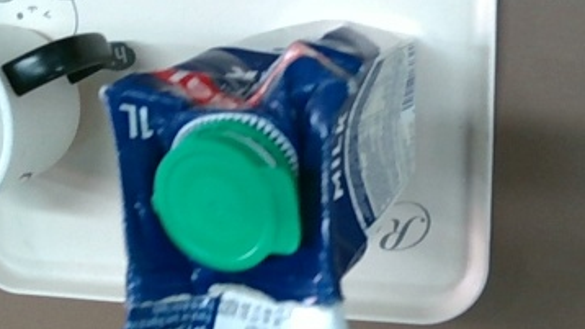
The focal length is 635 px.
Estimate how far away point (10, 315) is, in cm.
39.6
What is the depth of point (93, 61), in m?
0.303
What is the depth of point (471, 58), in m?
0.307
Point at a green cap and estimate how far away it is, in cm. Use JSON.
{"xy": [229, 207], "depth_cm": 13.4}
